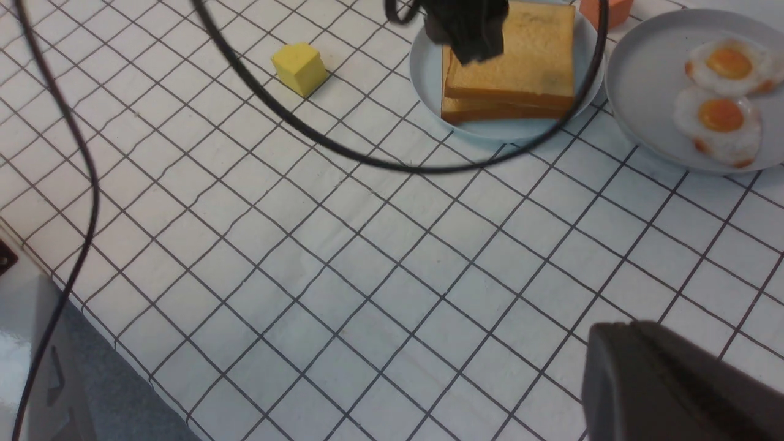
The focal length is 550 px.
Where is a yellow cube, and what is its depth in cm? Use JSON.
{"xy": [297, 62], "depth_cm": 55.8}
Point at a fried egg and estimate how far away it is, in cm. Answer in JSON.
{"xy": [719, 121], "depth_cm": 50.3}
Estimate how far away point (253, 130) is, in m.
0.576
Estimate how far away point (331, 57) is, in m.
0.609
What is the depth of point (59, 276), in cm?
52.3
